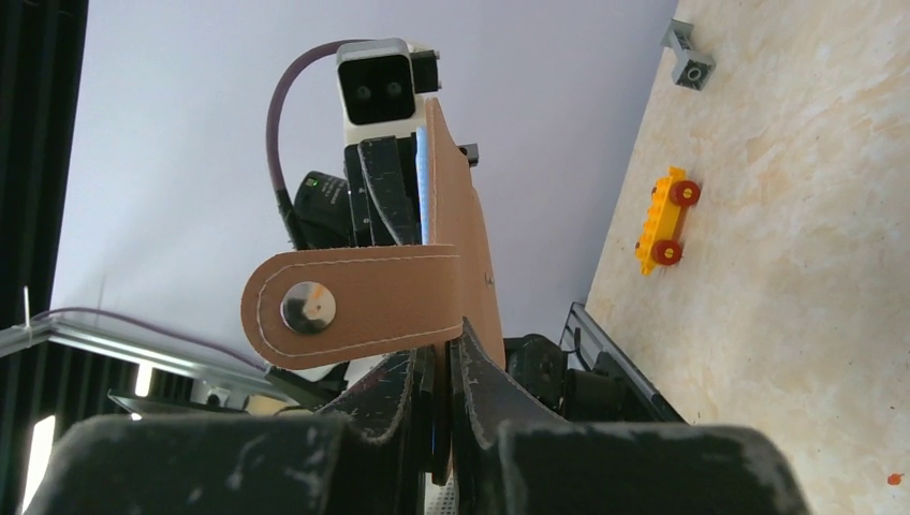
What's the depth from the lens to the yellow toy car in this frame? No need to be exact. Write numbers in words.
Forty-eight centimetres.

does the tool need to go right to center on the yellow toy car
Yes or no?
Yes.

